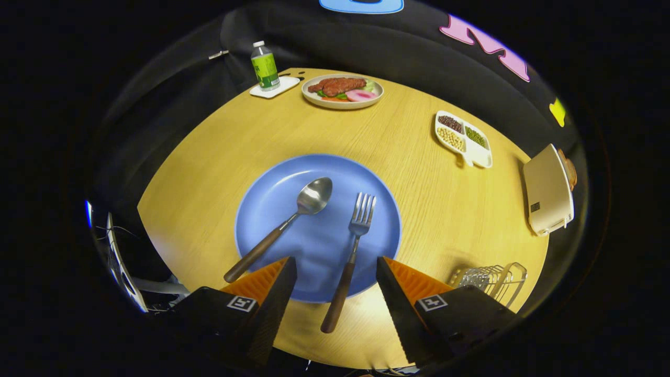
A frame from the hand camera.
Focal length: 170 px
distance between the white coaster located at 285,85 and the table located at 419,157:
17.7 inches
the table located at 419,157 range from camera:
10.7 inches
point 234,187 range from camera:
9.4 inches
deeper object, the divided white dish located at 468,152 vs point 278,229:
the divided white dish located at 468,152
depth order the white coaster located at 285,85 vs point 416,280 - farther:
the white coaster located at 285,85
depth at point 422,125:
12.7 inches
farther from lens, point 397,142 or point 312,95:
point 312,95
